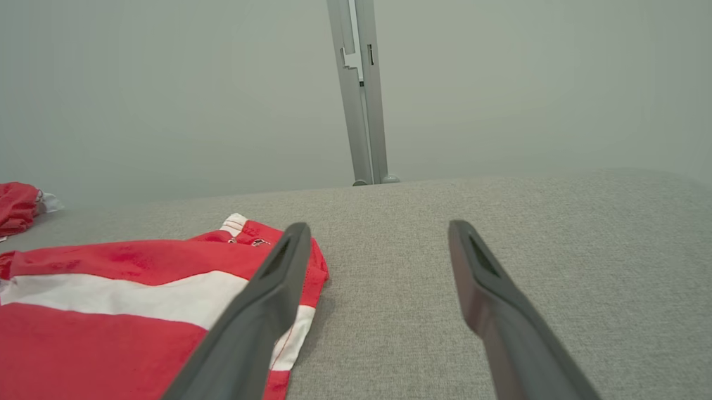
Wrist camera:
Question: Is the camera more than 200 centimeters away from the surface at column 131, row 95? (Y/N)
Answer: N

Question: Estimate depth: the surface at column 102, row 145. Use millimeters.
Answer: 775 millimeters.

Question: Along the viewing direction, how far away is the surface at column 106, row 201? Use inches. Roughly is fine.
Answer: 33 inches or so.

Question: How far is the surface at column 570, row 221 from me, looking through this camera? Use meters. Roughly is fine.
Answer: Its depth is about 0.32 meters.

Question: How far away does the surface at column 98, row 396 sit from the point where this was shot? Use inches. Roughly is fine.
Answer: I'd say 7 inches.

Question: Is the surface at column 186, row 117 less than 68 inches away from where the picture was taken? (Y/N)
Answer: Y

